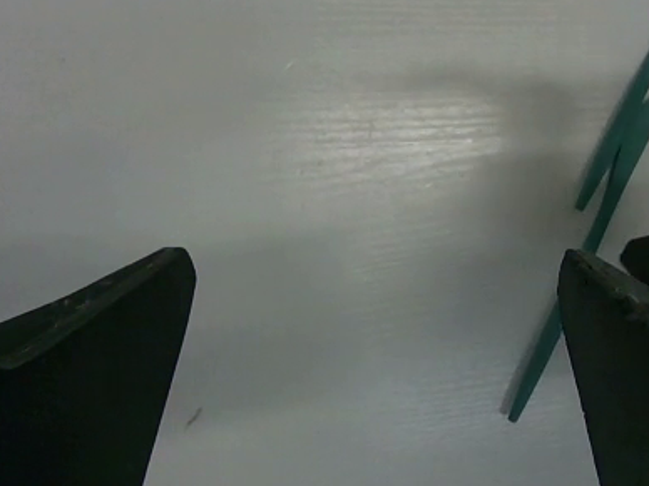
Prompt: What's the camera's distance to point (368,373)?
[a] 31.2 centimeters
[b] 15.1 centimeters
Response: [a]

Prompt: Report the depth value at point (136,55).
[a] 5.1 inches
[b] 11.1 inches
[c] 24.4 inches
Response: [b]

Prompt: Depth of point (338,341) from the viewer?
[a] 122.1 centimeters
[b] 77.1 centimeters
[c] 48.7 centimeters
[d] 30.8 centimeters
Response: [d]

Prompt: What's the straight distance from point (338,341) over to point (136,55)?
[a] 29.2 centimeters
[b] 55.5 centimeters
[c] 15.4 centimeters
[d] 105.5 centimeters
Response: [c]

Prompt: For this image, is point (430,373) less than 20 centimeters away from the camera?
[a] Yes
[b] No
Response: [b]

